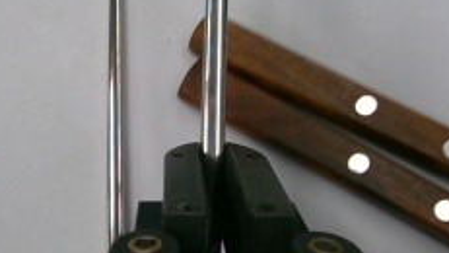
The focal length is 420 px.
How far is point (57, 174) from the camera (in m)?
0.149
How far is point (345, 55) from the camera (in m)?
0.144
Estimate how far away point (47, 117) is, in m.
0.156
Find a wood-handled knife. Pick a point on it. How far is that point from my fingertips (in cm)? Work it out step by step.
Where the fingertips would meet: at (201, 170), depth ≈ 11.2 cm
Wood-handled knife: at (302, 82), depth ≈ 13.3 cm
Ahead = object depth - fingertip depth = 13.3 - 11.2 = 2.1 cm
Right of the fingertips ≈ 3.3 cm
Down from the fingertips ≈ -2.6 cm
Straight-line distance = √(ahead² + right² + down²) = √(2.1² + 3.3² + (-2.6)²) = 4.7 cm
